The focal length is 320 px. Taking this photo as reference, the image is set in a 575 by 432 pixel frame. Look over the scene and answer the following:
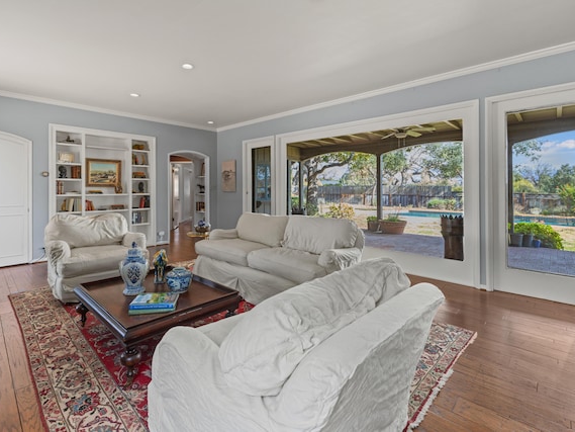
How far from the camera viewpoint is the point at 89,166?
19.9 ft

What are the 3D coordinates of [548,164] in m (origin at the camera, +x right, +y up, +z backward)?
(2.79, 0.55, -3.43)

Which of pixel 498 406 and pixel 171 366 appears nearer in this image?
pixel 171 366

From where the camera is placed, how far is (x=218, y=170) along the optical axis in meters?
7.65

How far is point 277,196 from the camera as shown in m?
6.33

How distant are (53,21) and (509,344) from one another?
15.2ft

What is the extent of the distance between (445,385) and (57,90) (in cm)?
595

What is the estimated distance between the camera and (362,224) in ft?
17.0

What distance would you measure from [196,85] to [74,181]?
122 inches

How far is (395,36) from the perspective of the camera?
3.08m

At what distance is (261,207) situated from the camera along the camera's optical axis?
22.4 ft

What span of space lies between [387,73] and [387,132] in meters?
0.91

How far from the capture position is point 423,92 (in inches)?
167

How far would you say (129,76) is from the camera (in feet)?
13.8

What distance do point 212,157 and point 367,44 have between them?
16.8 ft

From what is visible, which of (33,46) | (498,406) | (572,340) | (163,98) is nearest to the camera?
(498,406)

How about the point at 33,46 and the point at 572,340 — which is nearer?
the point at 572,340

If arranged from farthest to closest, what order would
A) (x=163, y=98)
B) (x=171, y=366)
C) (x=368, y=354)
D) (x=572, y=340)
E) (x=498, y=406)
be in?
(x=163, y=98), (x=572, y=340), (x=498, y=406), (x=171, y=366), (x=368, y=354)

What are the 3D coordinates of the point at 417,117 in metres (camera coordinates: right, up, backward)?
(1.75, 1.32, -4.32)

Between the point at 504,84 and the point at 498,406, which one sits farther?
the point at 504,84

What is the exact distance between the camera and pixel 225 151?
24.6 feet

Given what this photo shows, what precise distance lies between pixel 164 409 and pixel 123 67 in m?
3.91

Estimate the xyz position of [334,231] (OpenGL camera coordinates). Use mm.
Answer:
(508, -162, -3442)
